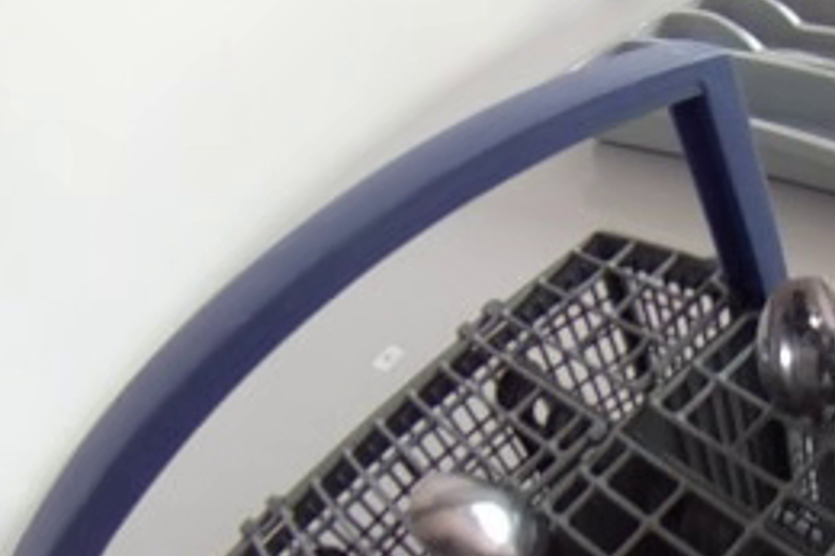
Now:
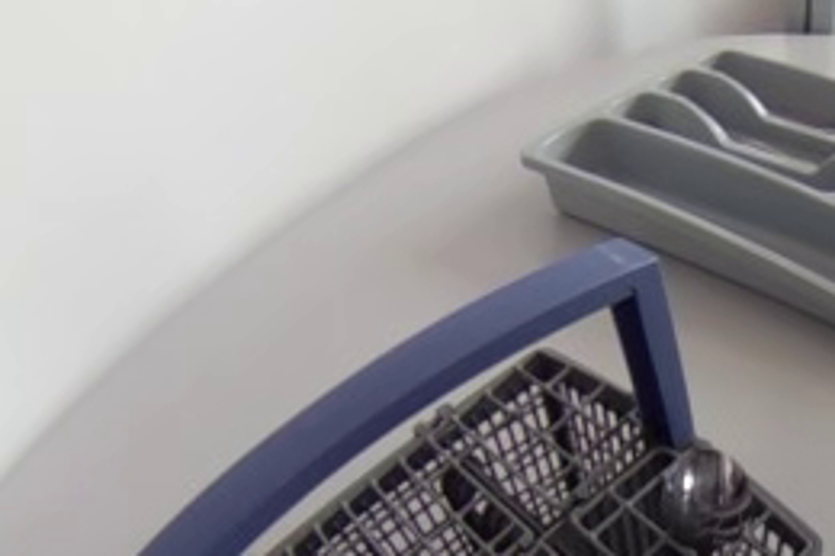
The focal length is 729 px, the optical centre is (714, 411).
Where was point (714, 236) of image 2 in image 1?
[767, 131]
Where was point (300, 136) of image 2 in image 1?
[318, 103]
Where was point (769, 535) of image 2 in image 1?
out of view
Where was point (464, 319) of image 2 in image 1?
[491, 127]
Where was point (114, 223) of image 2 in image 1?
[132, 212]
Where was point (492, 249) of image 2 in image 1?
[531, 182]
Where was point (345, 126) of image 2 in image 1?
[364, 89]
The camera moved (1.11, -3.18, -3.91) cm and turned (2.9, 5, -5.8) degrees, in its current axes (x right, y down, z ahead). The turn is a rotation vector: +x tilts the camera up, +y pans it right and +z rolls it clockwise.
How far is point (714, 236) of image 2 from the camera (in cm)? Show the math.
Match in image 1: (767, 131)
Lens distortion: too large to triangulate
Depth ≈ 47.4 cm
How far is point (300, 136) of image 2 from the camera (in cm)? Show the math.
Match in image 1: (318, 103)
Lens distortion: too large to triangulate
Depth ≈ 58.8 cm
